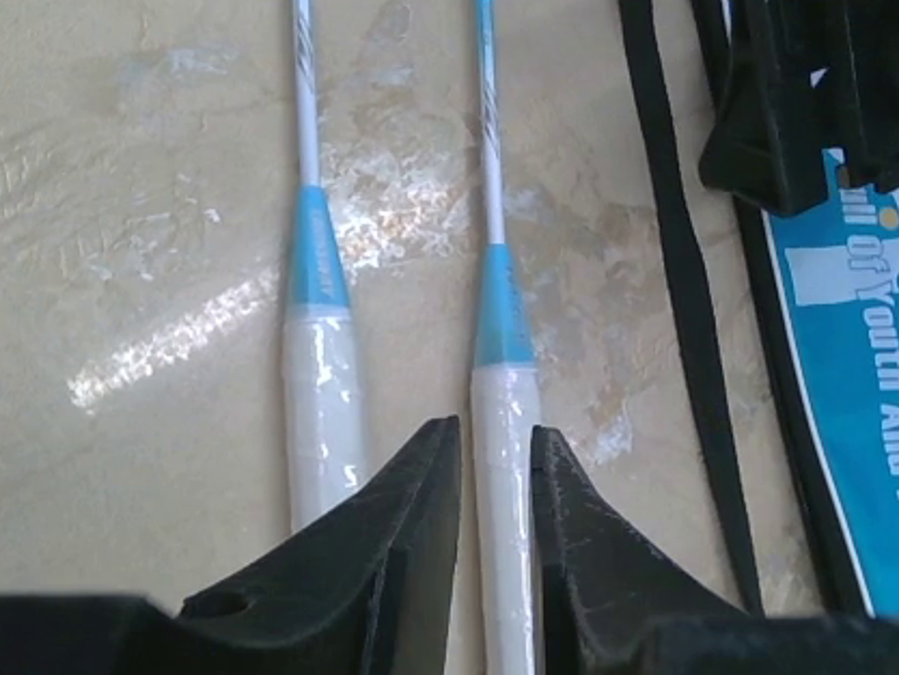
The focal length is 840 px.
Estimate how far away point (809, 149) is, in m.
0.310
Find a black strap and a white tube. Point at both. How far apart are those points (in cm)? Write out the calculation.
Black strap: pixel (686, 274), depth ≈ 37.3 cm
White tube: pixel (326, 434), depth ≈ 26.7 cm
Gap in the image plane ≈ 14.4 cm
Depth gap = 37.3 − 26.7 = 10.6 cm
Total distance = √(gap in the image plane² + depth gap²) = √(14.4² + 10.6²) = 17.9 cm
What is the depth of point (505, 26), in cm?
35.9
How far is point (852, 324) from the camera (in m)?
0.389
